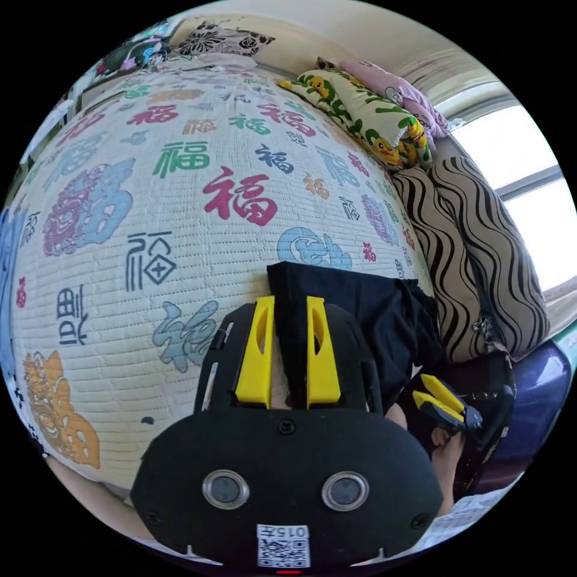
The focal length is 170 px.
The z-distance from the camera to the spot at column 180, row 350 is 16 cm.
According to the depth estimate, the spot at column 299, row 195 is 30 cm from the camera.
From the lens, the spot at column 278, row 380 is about 21 cm away.
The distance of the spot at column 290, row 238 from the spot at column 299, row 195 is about 11 cm.
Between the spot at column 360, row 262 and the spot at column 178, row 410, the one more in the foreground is the spot at column 178, row 410.
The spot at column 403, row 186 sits 72 cm from the camera.
